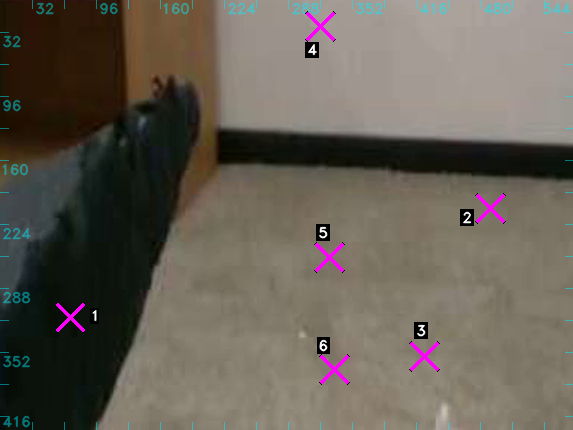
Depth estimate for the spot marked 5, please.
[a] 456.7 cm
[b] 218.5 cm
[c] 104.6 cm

c

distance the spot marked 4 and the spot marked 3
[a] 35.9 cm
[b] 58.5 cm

b

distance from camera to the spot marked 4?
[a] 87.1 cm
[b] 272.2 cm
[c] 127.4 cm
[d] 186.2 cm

c

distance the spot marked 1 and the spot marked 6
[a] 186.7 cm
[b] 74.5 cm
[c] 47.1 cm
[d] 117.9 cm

b

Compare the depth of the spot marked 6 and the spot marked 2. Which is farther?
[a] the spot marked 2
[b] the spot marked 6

a

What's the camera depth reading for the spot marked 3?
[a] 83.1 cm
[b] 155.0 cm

a

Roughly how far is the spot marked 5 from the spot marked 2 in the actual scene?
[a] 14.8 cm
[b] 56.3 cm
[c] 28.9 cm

c

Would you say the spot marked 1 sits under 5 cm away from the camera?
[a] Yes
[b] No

b

